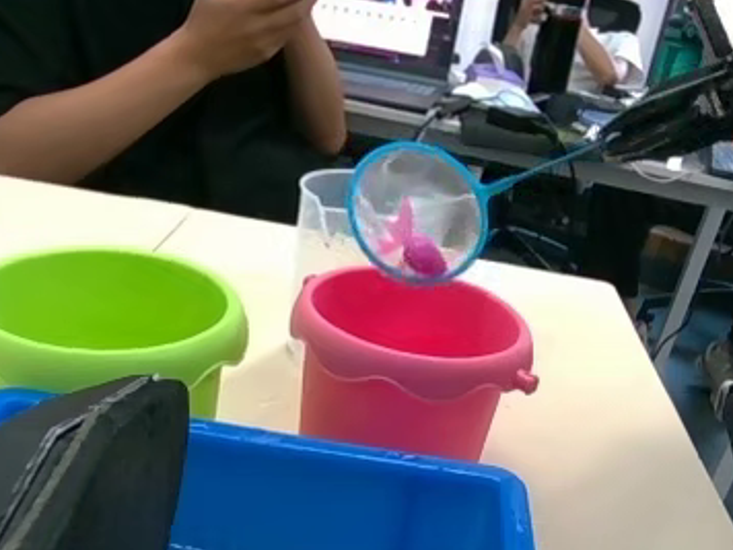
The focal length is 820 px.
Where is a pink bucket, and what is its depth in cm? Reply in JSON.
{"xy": [408, 371], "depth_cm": 36.0}
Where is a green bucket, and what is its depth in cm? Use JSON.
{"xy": [52, 320], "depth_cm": 39.1}
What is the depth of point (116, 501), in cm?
7.4
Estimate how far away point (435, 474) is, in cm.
29.5
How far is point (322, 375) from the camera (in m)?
0.390
